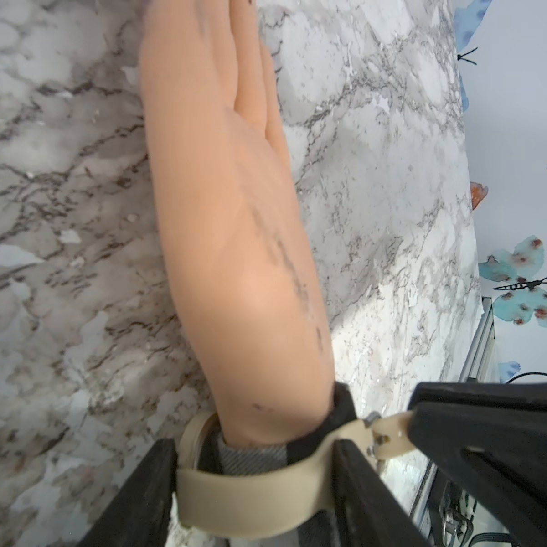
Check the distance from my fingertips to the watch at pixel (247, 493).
2.4 cm.
